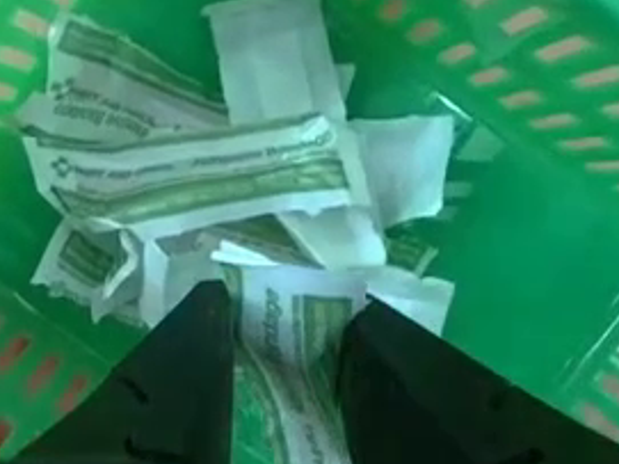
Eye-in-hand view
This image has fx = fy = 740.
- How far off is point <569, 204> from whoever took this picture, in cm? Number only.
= 15.6
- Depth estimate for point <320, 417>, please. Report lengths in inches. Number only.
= 4.4
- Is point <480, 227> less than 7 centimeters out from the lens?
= No
